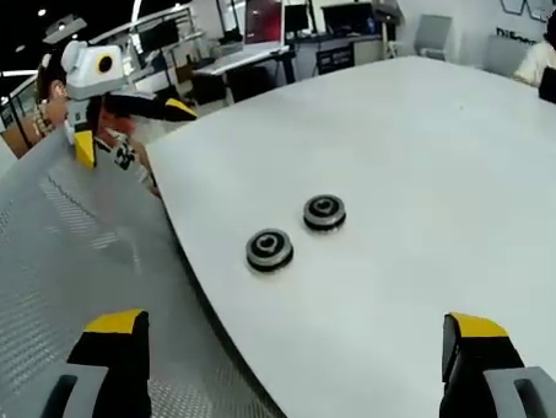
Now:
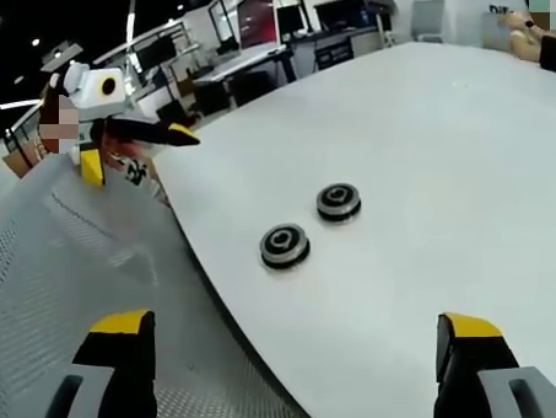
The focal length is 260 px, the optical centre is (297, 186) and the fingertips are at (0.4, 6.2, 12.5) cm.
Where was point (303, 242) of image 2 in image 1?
[288, 248]
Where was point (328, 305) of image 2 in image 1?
[307, 310]
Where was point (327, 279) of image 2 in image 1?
[310, 286]
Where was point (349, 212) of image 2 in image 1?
[334, 223]
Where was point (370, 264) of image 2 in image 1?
[350, 276]
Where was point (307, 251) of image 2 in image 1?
[291, 257]
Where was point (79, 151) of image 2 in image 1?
[74, 132]
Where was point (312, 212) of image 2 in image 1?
[298, 220]
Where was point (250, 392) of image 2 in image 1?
[224, 383]
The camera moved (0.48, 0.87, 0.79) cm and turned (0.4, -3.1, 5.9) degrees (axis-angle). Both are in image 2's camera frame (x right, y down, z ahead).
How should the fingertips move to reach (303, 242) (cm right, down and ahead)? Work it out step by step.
Match in image 1: (288, 248)
Lens distortion: small
With the camera's turn undone = (288, 248) rotated by (-0.4, 3.1, -5.9) degrees = (309, 250)
Parallax in y = 250 − 242 = 8 px, too small to triangulate
Depth ≈ 21.3 cm
Right of the camera = (x − centre x) × depth ÷ focal length = (303 − 297) × 21.3 ÷ 260 = 0.5 cm
Down from the camera = (y − centre y) × depth ÷ focal length = (242 − 186) × 21.3 ÷ 260 = 4.6 cm
Offset = (right, down, depth) − fingertips = (0.5, 4.6, 21.3) − (0.4, 6.2, 12.5) = (0.1, -1.6, 8.8) cm
Would the fingertips close on that exact spot? no
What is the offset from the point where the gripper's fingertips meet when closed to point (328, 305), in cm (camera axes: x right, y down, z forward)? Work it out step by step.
Match in image 1: (307, 310)
Lens distortion: small
With the camera's turn undone = (307, 310) rotated by (-0.4, 3.1, -5.9) degrees = (334, 310)
Parallax in x = 334 − 328 = 6 px, too small to triangulate
Depth ≈ 17.8 cm
Right of the camera ≈ 2.3 cm
Down from the camera ≈ 8.8 cm
Offset = (right, down, depth) − fingertips = (2.3, 8.8, 17.8) − (0.4, 6.2, 12.5) = (1.9, 2.6, 5.3) cm
Would the fingertips close on that exact spot? no
